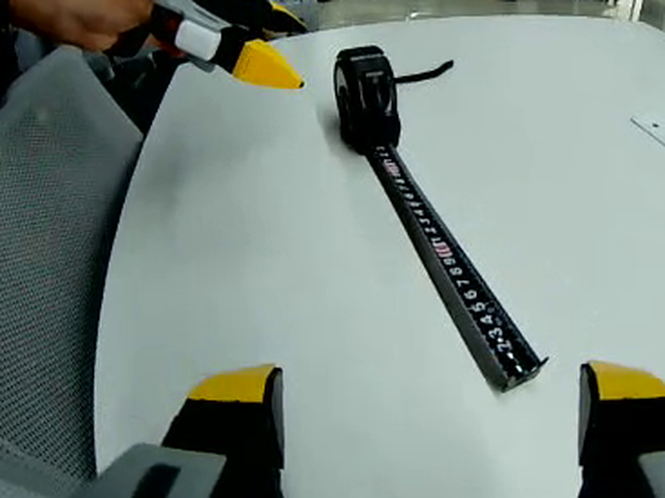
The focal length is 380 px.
### What is the depth value of the point at (486, 209) in inches? Don't use digits.
Eleven inches.

### Depth reading at the point at (475, 285) in inches? Don't use digits.
Nine inches.

### Now find how far the point at (410, 392) is from the point at (569, 28). (in inches) Don't use digits.
Thirty-one inches.

### What is the depth value of the point at (569, 28) in inches? Don't use digits.
Twenty-three inches.

### The point at (562, 73) closer than 30 inches to the lens? Yes or no?
Yes.

### Camera distance of the point at (410, 392) in inches? Don't use digits.
Eight inches.

### The point at (325, 459): less than 20 inches from camera? Yes or no?
Yes.

### I'd like to know the distance between the point at (562, 73) and the point at (325, 459). (in inches) Don't use digits.
Twenty-one inches.

